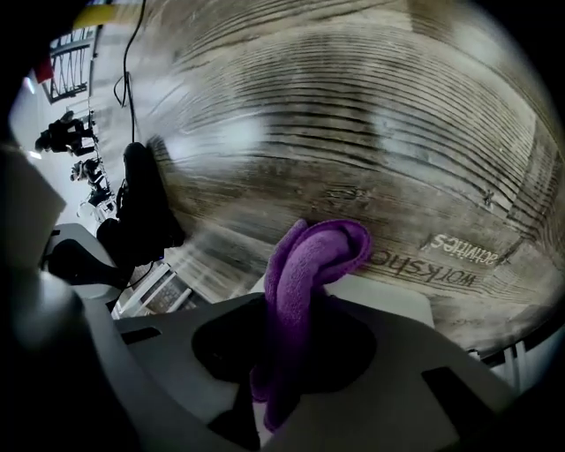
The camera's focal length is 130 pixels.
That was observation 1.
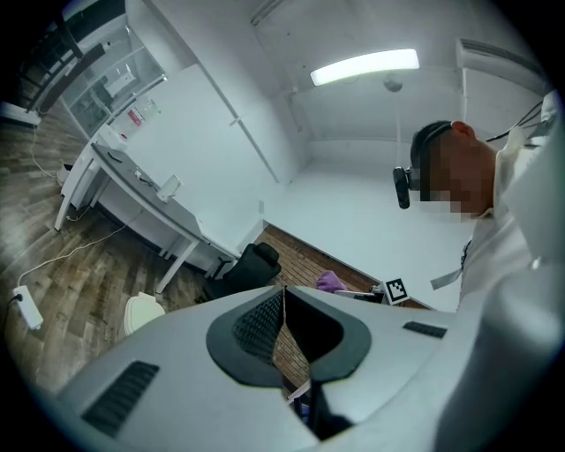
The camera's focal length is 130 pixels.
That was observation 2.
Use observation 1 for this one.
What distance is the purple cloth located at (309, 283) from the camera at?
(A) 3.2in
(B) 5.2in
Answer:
(A)
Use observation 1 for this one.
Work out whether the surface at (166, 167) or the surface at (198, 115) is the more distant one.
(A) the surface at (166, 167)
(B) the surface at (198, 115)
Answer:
(A)
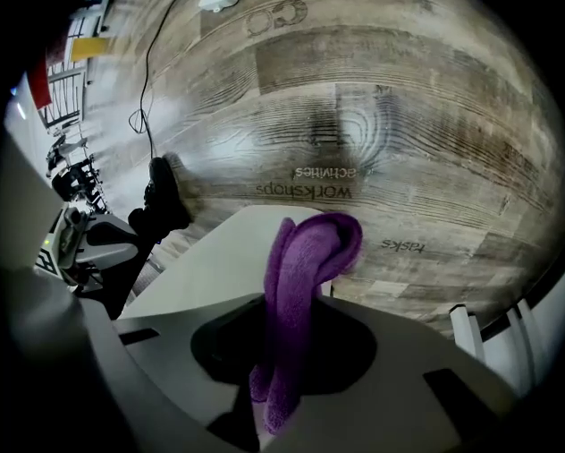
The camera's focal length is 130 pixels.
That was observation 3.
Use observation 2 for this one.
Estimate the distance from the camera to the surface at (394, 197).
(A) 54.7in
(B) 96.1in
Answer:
(A)
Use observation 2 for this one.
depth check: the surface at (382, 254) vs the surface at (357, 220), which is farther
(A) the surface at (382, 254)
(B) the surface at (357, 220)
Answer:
(B)
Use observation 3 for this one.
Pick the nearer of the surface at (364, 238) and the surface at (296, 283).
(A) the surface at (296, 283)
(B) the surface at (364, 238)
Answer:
(A)
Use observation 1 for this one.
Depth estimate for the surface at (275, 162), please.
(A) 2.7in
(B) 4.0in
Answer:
(B)
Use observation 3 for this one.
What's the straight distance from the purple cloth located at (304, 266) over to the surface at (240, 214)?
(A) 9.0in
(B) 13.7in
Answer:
(A)
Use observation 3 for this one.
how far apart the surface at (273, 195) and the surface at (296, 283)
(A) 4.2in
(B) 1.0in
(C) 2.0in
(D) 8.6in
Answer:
(D)
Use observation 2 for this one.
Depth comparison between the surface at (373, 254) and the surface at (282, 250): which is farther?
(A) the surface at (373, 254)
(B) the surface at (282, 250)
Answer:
(B)
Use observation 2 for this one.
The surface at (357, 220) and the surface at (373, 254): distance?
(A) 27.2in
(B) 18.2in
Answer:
(B)
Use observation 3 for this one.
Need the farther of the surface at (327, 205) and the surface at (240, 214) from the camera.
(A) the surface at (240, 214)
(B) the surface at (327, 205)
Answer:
(A)
